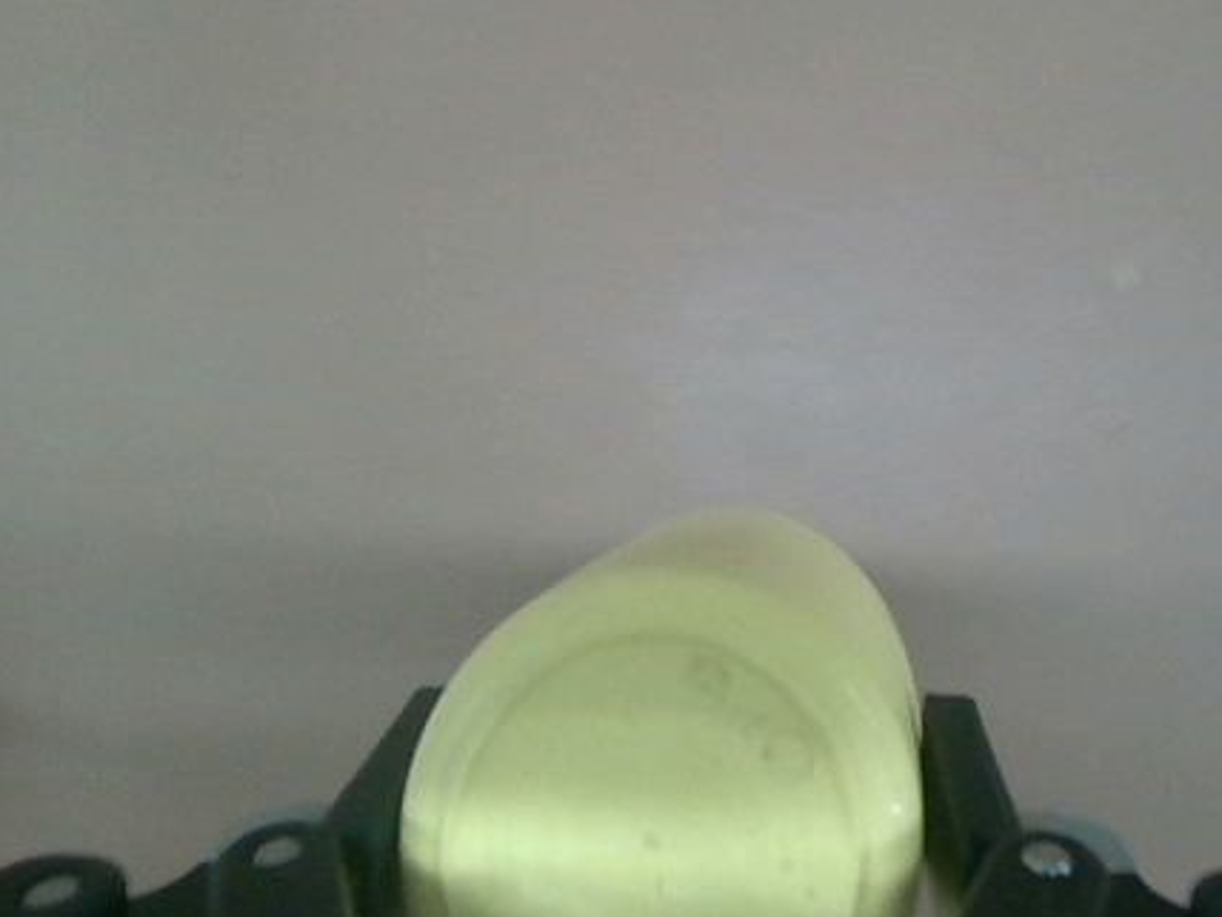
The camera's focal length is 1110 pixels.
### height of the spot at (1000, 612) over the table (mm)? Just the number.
0

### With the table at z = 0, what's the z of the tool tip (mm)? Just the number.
173

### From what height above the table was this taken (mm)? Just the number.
342

